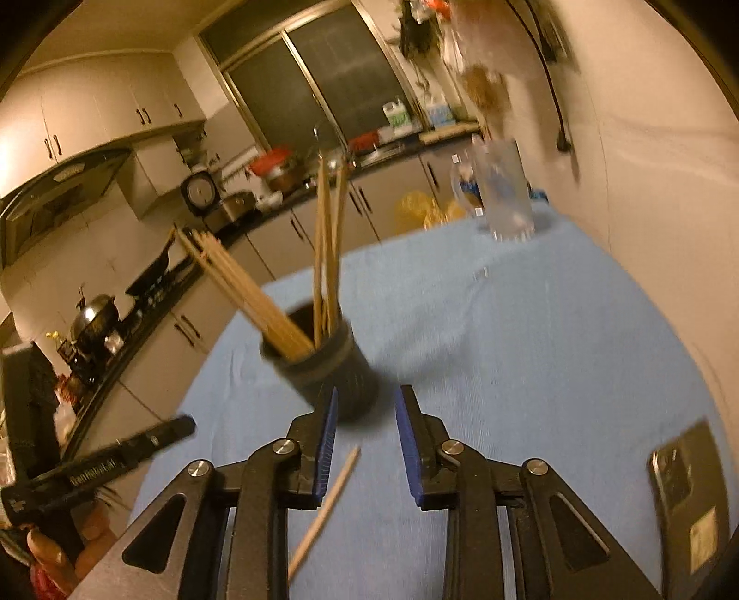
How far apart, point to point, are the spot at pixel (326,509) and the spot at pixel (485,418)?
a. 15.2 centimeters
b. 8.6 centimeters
a
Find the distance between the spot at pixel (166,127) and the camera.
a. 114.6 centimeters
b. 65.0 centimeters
a
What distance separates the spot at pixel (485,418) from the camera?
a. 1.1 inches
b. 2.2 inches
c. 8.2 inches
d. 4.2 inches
c
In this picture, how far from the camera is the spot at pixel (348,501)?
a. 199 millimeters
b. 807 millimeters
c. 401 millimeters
a
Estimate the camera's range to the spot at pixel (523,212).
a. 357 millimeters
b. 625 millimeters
a
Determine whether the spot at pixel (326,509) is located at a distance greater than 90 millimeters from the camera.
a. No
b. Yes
b
